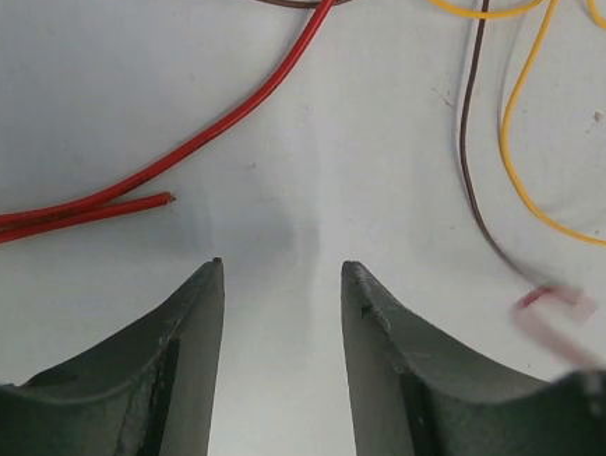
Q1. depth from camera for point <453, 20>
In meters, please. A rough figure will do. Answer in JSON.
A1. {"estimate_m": 0.17}

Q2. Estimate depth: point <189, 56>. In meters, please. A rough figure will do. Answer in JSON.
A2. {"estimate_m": 0.14}

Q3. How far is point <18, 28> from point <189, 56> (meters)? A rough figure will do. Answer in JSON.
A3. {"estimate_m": 0.04}

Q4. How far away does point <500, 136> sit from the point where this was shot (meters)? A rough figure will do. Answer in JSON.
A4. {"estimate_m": 0.19}

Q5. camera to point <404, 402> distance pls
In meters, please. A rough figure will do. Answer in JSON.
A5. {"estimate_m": 0.07}

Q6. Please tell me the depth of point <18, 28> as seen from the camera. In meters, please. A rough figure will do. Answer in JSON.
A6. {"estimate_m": 0.12}

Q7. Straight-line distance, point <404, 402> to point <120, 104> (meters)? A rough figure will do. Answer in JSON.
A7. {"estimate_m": 0.10}

